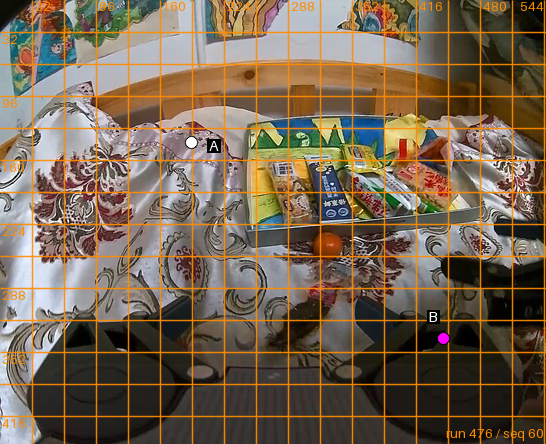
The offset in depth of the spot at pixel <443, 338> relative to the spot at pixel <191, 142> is -302 millimetres.
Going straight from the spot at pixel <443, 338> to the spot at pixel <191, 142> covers 401 millimetres.
